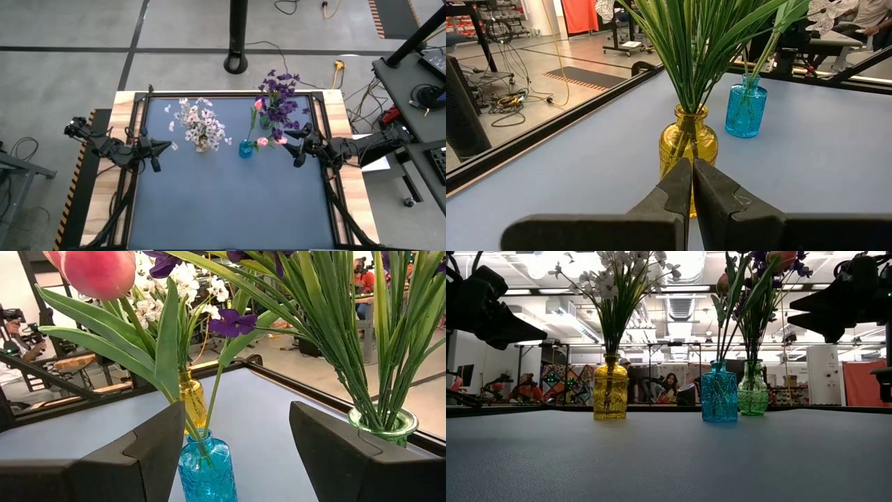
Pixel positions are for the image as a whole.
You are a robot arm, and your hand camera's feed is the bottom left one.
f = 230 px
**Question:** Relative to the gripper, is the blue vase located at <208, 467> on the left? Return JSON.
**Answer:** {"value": true}

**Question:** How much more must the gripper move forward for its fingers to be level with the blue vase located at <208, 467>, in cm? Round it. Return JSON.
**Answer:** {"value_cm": 10}

